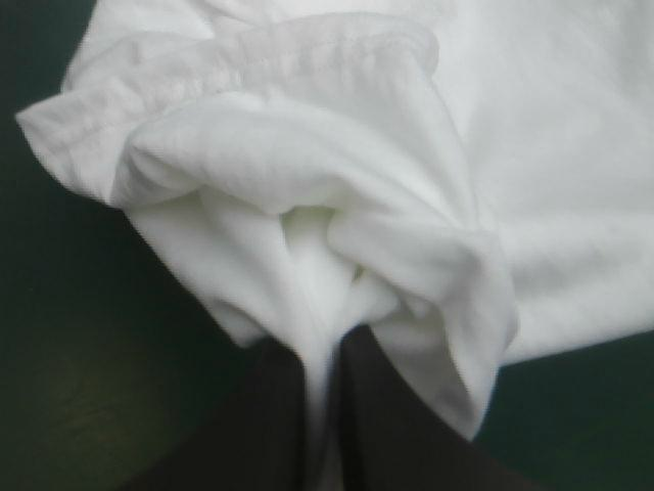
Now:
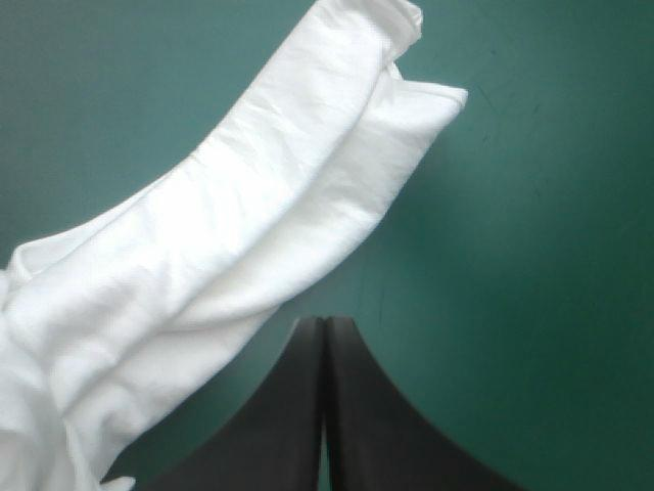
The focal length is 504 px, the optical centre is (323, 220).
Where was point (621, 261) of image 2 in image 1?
out of view
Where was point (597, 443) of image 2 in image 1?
out of view
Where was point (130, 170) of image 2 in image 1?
out of view
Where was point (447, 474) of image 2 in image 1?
on the gripper
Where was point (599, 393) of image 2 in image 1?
out of view
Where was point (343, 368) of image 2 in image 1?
on the gripper
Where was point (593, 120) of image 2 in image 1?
out of view
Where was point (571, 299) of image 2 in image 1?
out of view
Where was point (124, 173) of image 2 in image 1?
out of view
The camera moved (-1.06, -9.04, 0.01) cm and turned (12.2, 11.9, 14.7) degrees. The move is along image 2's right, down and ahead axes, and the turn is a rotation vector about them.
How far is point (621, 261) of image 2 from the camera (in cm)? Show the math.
In image 1: out of view, so can't triangulate
Depth ≈ 36.5 cm
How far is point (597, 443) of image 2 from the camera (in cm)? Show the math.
In image 1: out of view, so can't triangulate
Depth ≈ 32.1 cm
